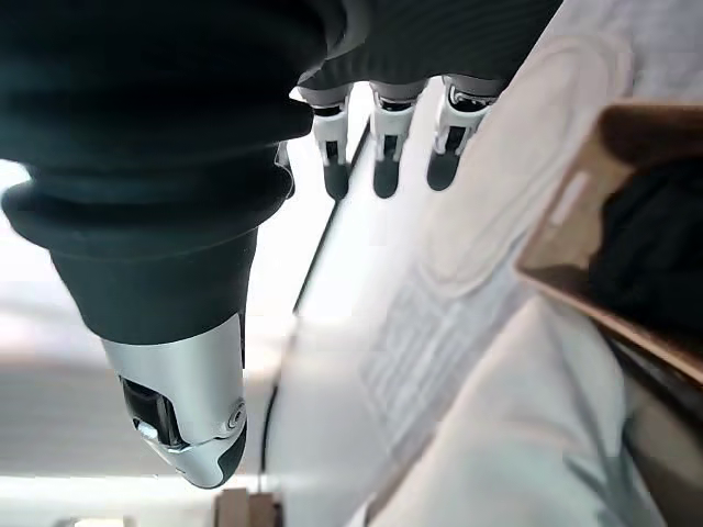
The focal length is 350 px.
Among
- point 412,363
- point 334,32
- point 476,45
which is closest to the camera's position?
point 334,32

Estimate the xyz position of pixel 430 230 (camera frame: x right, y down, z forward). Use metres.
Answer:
(0.326, -0.182, 1.226)

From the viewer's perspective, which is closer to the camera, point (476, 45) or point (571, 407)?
point (476, 45)

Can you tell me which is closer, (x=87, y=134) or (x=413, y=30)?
(x=87, y=134)

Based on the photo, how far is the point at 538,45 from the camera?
0.94m

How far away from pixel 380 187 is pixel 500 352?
43.7cm

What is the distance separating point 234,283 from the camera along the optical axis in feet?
0.20

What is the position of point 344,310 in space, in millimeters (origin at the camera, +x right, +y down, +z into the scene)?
(31, 148, 1763)

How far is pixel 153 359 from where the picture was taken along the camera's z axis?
0.06 metres

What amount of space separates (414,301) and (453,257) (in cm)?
22.2

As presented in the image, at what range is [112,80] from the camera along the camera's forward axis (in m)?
0.04

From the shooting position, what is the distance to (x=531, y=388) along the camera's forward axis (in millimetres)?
441

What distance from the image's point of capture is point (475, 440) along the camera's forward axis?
0.42 meters

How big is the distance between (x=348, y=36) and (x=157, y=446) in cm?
9.4

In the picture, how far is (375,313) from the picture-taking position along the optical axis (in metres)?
1.47

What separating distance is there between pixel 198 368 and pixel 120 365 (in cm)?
1.3

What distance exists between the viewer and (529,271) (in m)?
0.58

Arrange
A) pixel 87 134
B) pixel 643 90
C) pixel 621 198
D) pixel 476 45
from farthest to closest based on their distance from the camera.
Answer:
pixel 643 90
pixel 621 198
pixel 476 45
pixel 87 134

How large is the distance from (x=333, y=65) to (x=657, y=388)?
538 mm

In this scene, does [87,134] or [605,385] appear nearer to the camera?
[87,134]

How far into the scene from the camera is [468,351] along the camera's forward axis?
37.67 inches

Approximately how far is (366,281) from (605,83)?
41.40 inches

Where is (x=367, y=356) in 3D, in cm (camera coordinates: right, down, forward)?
(12.3, 31.8, 145.8)
